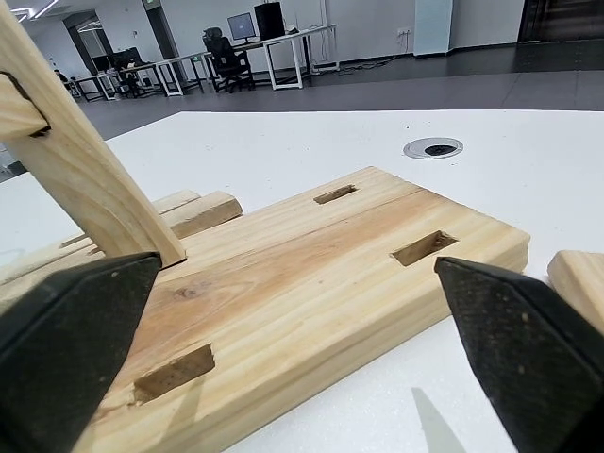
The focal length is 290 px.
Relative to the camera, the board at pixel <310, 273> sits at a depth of 15.4cm.
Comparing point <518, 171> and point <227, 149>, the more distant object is point <227, 149>.
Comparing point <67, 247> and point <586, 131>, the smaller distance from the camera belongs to point <67, 247>.
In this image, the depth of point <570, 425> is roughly 4.9cm.
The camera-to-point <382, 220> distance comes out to 18.0cm.
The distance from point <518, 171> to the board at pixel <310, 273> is 21.5cm.
